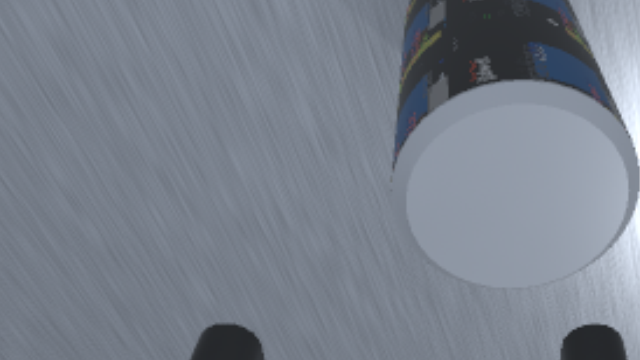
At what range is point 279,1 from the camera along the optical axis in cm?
29.4

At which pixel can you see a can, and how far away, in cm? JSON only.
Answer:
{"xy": [505, 129], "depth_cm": 17.4}

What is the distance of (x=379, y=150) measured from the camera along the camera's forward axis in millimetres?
324

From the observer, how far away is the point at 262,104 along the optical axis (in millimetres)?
319

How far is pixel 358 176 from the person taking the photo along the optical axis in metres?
0.333

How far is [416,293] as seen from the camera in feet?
1.201

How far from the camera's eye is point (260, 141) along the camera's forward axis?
1.081ft

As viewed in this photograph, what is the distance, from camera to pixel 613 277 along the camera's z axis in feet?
1.135
